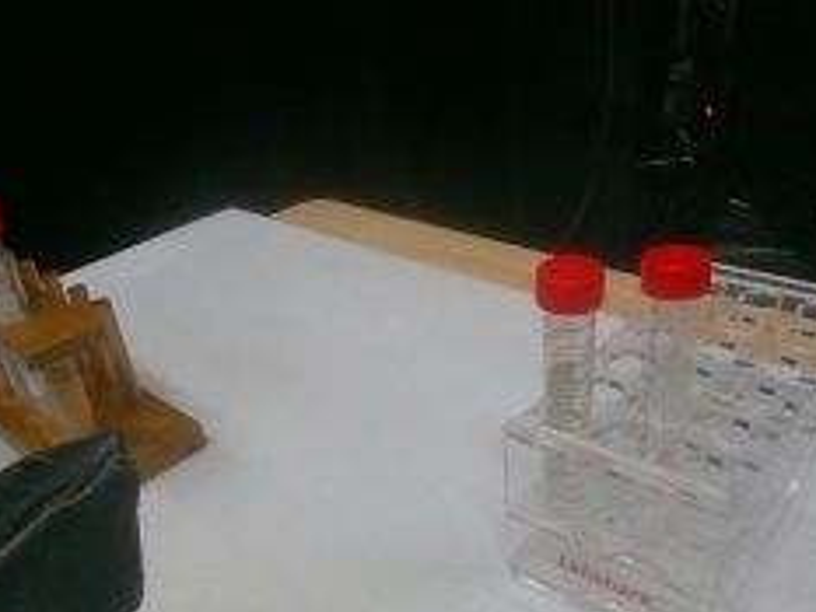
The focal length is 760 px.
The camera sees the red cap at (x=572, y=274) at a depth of 9.0 inches.
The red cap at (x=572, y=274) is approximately 0.8 inches in width.
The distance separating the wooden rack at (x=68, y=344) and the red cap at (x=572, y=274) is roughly 8.4 inches.
